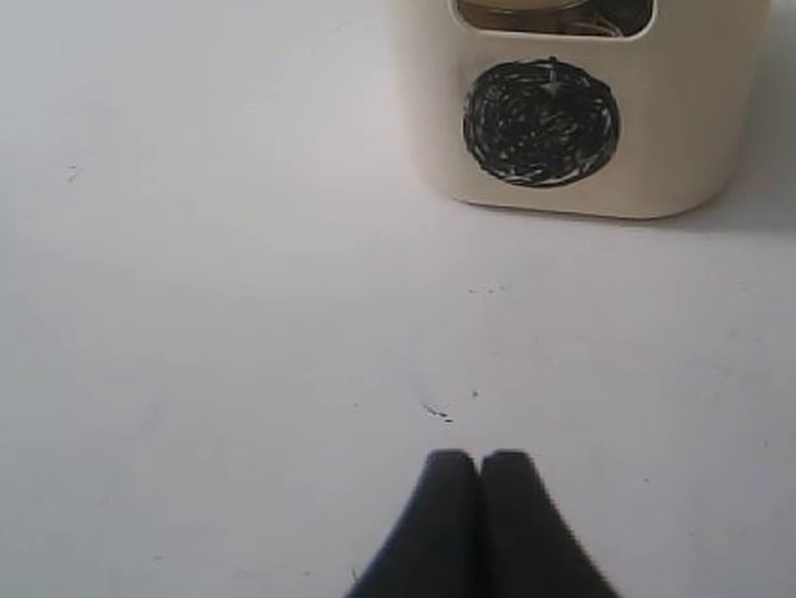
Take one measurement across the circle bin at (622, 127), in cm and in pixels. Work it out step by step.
Actual span ≈ 15.2 cm
Opposite edges: (388, 37), (762, 37)
Apparent span = 762 - 388 = 374 px
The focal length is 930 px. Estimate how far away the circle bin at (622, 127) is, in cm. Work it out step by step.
Depth = focal length × actual span / apparent span = 930 × 15.2 / 374 = 37.8 cm
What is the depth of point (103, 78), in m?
0.561
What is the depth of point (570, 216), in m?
0.429
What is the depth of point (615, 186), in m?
0.405
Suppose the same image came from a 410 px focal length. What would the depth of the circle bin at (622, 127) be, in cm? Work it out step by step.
Depth = focal length × actual span / apparent span = 410 × 15.2 / 374 = 16.7 cm
